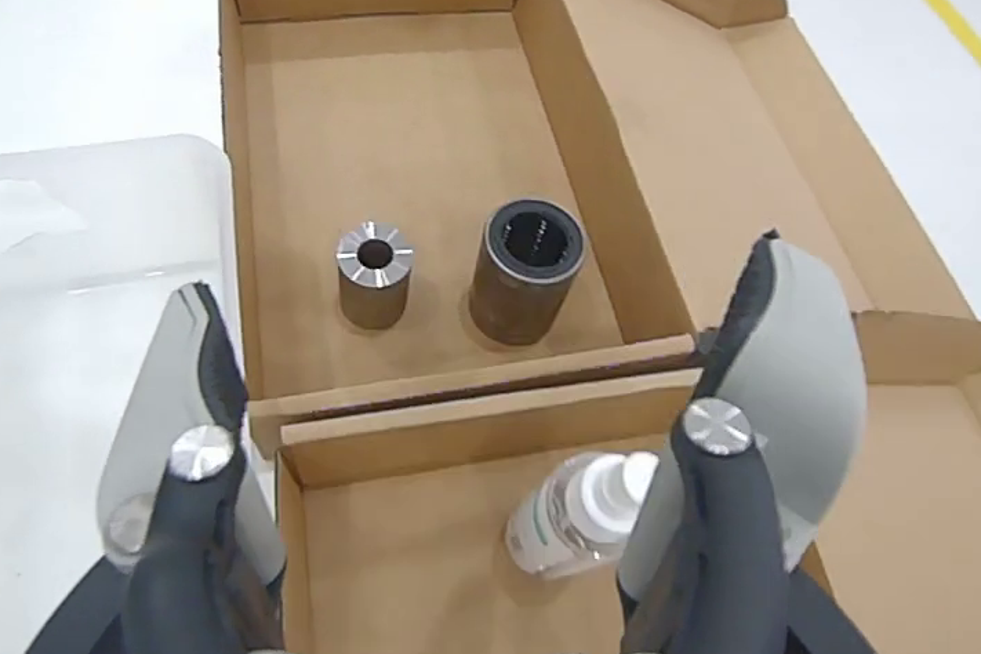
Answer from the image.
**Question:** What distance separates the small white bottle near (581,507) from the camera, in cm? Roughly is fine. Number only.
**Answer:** 22

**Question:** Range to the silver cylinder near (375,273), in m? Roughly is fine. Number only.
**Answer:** 0.33

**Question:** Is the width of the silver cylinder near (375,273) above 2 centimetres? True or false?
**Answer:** True

